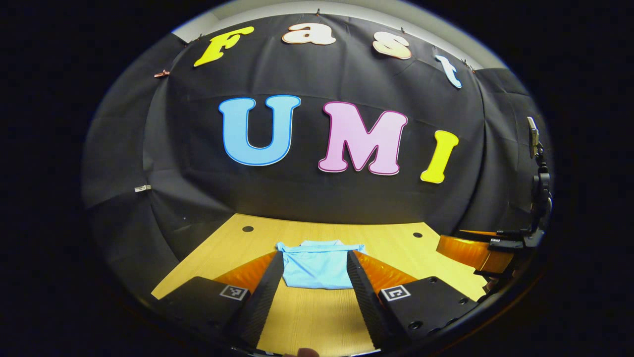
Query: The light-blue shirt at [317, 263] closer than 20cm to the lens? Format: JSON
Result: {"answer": false}
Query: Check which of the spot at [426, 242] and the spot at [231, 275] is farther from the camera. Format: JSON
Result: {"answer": "spot at [426, 242]"}
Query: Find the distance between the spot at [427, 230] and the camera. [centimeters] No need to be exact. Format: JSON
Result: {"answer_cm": 67}
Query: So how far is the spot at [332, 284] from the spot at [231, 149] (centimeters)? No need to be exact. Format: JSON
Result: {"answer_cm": 68}
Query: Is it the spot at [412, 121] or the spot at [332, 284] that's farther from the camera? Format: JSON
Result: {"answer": "spot at [412, 121]"}
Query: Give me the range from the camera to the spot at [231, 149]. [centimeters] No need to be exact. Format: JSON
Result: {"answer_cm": 59}
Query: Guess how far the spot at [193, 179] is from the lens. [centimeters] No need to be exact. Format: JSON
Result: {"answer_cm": 64}
